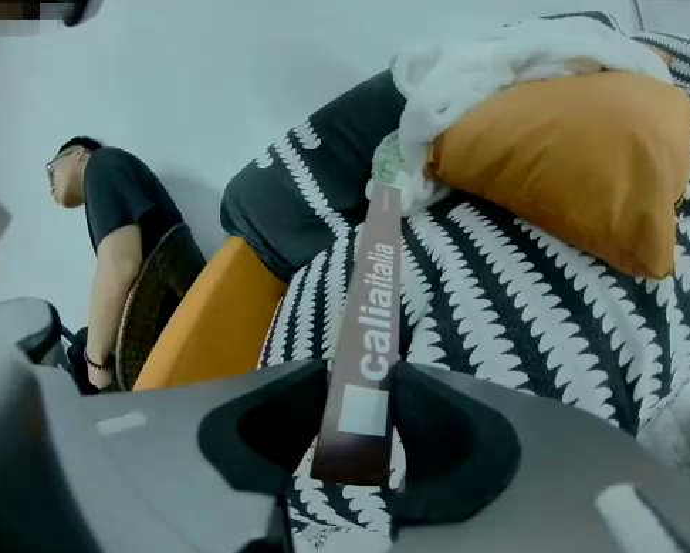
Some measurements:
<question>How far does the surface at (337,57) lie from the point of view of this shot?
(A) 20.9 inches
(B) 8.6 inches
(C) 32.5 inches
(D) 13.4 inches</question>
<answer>(D)</answer>
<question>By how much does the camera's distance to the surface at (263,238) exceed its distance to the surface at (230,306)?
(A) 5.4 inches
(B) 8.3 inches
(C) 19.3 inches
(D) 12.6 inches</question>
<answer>(A)</answer>
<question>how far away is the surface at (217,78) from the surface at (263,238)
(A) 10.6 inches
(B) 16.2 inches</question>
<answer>(B)</answer>
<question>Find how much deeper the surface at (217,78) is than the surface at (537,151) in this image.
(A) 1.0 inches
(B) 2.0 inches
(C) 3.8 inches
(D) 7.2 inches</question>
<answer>(D)</answer>
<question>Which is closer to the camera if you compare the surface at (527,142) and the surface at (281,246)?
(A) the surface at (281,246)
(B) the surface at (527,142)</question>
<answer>(B)</answer>
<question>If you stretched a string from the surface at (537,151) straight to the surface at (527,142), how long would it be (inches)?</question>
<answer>0.8 inches</answer>
